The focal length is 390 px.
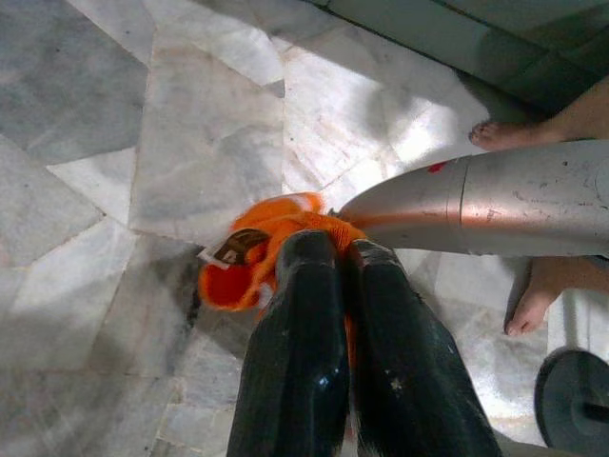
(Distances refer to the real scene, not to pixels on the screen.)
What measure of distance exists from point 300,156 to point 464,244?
567 millimetres

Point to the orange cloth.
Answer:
[262, 249]

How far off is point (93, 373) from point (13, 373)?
11.3 cm

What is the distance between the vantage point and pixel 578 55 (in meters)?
0.95

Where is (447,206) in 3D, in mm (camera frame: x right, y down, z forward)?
(126, -20, 341)

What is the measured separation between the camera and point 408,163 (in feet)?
3.17

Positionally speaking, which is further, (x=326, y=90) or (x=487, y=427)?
(x=326, y=90)

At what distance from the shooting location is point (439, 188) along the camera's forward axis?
348 millimetres

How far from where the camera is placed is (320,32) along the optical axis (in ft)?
3.15

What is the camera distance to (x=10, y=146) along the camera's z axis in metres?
0.68

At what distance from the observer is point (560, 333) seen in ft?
3.60

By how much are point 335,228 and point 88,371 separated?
69.3cm

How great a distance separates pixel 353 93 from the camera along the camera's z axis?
953 mm

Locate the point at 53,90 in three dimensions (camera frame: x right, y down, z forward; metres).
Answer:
(-0.483, -0.263, 0.726)

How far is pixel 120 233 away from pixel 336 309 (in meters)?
0.72

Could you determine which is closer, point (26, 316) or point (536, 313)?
point (26, 316)

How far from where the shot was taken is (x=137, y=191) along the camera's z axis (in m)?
0.73

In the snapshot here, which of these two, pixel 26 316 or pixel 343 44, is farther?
pixel 343 44
